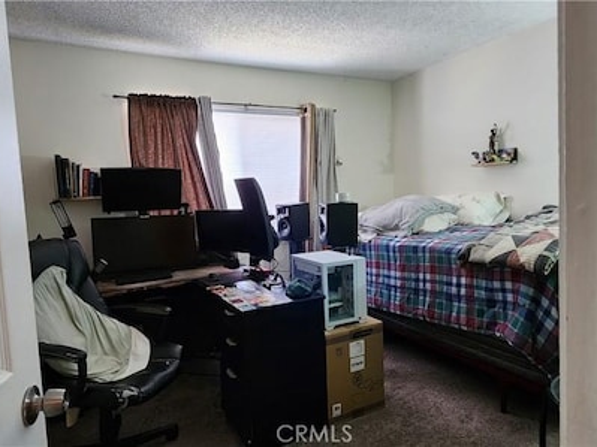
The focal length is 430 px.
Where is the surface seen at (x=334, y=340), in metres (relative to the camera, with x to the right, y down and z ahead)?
(0.18, 0.58, 2.17)

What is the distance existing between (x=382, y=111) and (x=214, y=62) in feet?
6.11

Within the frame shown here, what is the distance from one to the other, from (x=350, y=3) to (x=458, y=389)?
2.40 m

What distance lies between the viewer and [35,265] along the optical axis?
200cm

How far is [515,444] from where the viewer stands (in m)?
2.02

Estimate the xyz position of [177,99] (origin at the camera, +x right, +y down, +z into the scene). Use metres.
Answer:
(-0.97, -0.99, 3.41)

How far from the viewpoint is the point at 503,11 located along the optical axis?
2924 millimetres

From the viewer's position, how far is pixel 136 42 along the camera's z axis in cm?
312

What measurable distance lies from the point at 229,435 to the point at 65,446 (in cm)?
80

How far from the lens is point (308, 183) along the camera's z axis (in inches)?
159

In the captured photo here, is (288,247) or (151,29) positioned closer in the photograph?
(151,29)

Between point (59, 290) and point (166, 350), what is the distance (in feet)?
1.91

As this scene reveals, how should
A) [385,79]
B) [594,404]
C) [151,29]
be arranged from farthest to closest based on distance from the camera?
[385,79] > [151,29] > [594,404]

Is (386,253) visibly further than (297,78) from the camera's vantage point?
No

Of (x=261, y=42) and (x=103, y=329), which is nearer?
(x=103, y=329)

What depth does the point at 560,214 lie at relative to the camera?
434 mm

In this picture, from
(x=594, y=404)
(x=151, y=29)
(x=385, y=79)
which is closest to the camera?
(x=594, y=404)

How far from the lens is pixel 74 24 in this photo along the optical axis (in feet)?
9.04

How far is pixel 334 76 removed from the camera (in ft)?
13.9

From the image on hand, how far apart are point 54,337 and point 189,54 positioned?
2.42m

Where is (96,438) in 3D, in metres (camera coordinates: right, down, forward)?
(-1.02, 1.08, 2.15)

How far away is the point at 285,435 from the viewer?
2.02m

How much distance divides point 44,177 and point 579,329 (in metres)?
3.41
